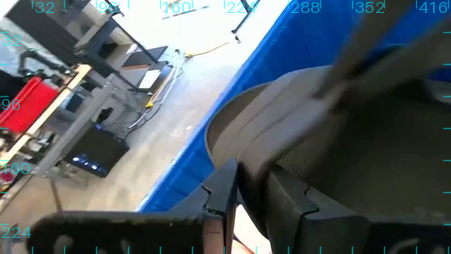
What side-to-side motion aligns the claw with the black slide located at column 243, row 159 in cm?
From here, 0.3cm left.
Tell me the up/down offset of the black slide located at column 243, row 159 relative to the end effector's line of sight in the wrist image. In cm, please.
You need 0.6cm up.
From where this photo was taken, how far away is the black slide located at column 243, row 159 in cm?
Its depth is about 10.8cm.
